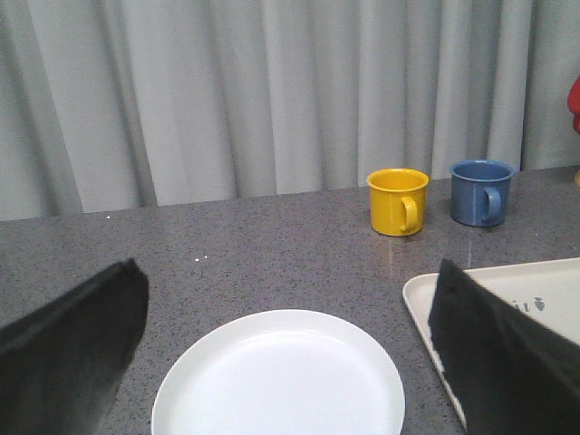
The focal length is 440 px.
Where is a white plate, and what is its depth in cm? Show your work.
Position in the image: (281, 372)
Endpoints: (169, 372), (397, 372)
Size in pixels = 397 - 169 = 228 px
Physical size ≈ 18.4 cm
Depth = focal length × physical size / size in pixels = 440 × 18.4 / 228 = 35.5 cm
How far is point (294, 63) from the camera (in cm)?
65.7
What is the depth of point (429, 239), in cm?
56.1
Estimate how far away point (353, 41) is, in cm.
66.1
